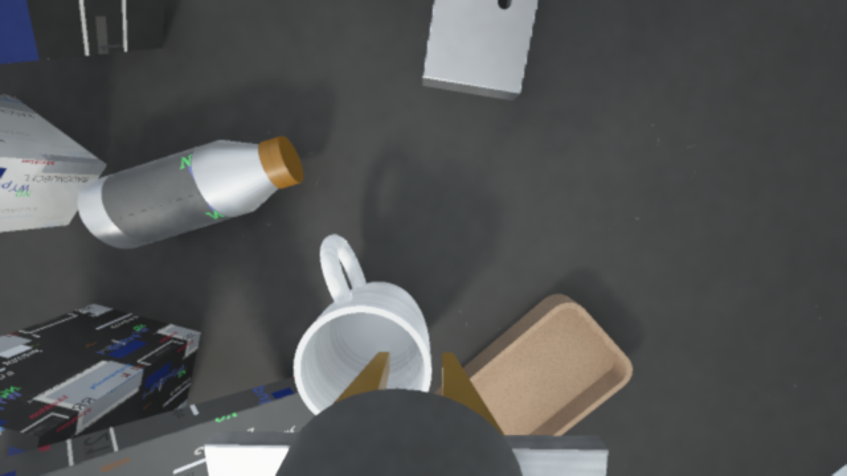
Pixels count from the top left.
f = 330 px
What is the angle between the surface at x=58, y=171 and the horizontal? 90°
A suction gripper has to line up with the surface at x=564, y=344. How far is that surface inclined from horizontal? 0°
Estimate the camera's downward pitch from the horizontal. 81°
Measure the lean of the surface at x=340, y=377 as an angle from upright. 5°
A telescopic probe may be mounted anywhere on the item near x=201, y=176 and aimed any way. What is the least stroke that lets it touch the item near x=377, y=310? 4.0 cm
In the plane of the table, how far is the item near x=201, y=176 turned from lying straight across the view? 17°
